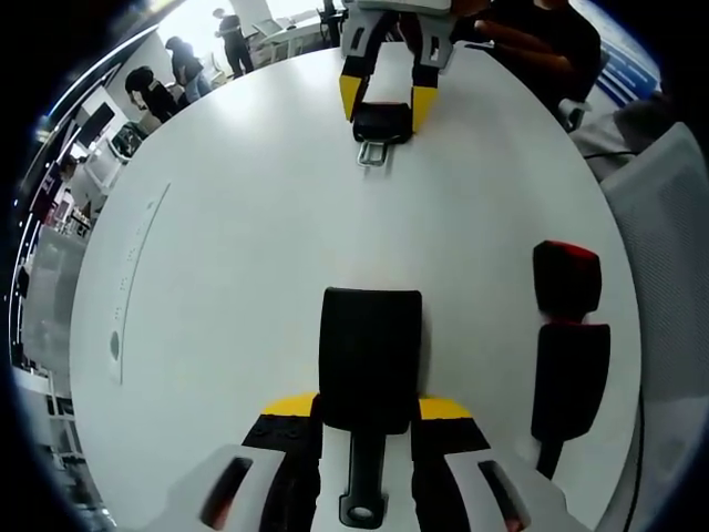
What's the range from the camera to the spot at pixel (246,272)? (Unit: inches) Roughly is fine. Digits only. 7
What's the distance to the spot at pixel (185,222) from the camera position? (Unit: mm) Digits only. 198
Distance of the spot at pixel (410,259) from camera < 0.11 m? no
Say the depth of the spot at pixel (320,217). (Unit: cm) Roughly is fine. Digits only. 17
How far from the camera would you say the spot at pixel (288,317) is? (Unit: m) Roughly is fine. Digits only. 0.15
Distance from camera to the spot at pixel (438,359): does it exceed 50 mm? yes
